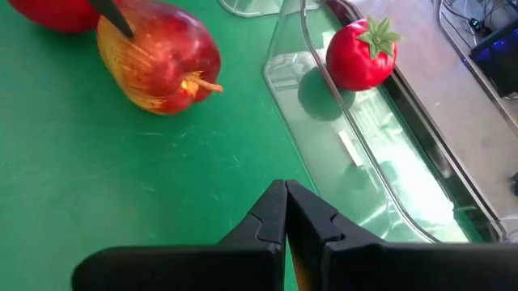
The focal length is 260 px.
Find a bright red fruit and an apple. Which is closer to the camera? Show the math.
Bright red fruit: at (362, 51), depth ≈ 23.8 cm
Apple: at (164, 63), depth ≈ 16.0 cm
Compare the depths: 16.0 < 23.8
Closer: apple
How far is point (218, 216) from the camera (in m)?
0.197
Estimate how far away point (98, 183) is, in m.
0.179
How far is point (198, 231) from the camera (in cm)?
18.8
